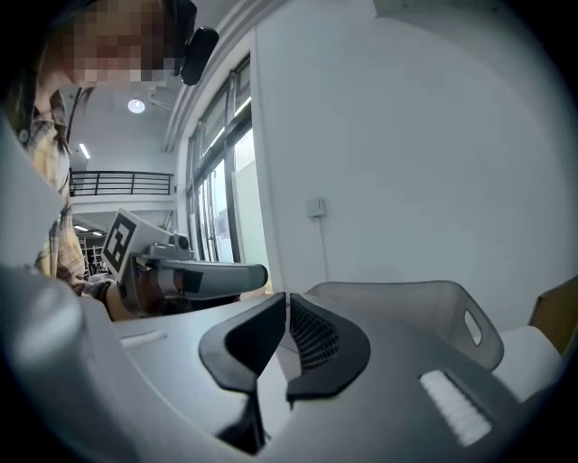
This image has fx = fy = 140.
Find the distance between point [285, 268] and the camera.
About 0.773 m.
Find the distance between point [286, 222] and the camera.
About 0.748 m.
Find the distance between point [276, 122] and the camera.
About 0.748 m.
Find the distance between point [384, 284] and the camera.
About 0.285 m.
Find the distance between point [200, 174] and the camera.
About 2.445 m.
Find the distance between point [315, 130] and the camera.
About 0.595 m.
